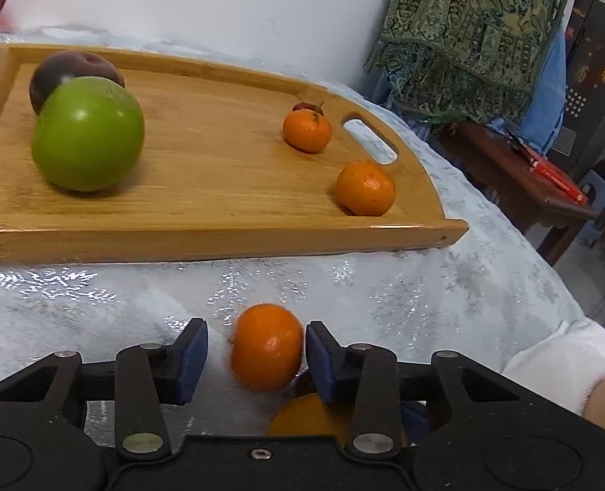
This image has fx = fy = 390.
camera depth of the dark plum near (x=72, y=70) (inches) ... 7.5
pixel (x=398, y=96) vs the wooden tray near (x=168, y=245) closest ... wooden tray near (x=168, y=245)
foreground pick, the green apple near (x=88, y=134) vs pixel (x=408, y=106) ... green apple near (x=88, y=134)
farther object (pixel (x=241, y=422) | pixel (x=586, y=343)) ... pixel (x=586, y=343)
